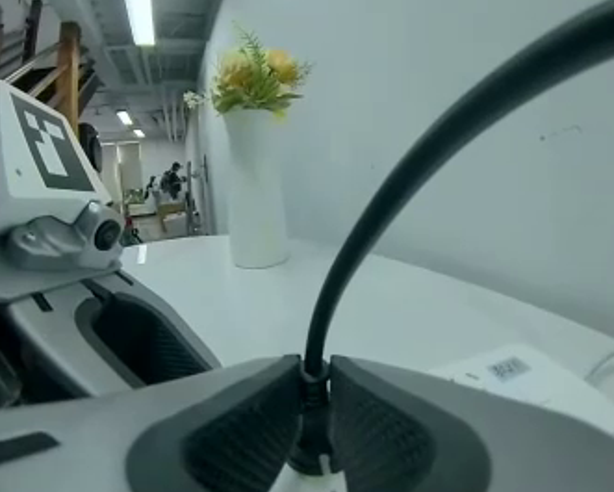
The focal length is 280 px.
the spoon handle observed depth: not in the image
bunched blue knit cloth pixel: not found
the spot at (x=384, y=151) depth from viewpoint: 46.3 cm
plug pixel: (x=310, y=437)
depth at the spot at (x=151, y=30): 194.7 cm
